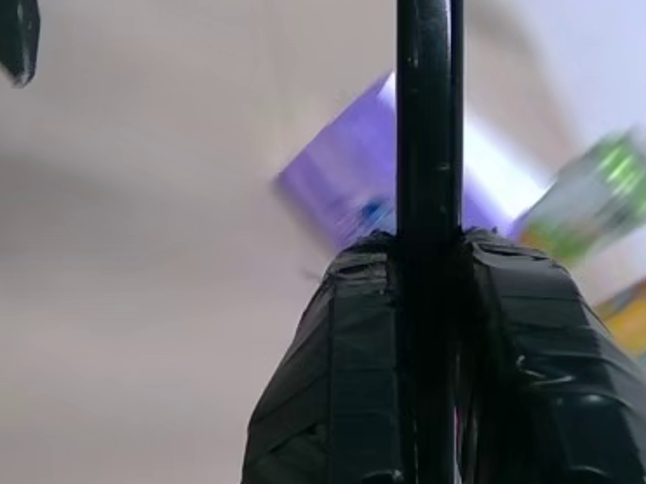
1. What distance is the surface at 528,303 from the camera at in cm? Round it. Leave out the unit.
7
2. What distance is the surface at 357,174 from the camera at in cm? Round it. Leave out the unit.
32
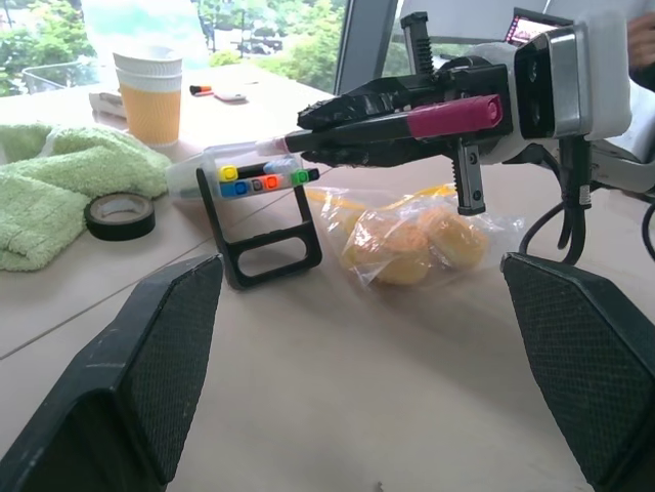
3. What distance is the surface at 350,141 from the camera at in cm? Round it. Leave out the unit.
21
4. What distance is the surface at 88,203 from the camera at in cm? Round it. Leave out the unit.
32
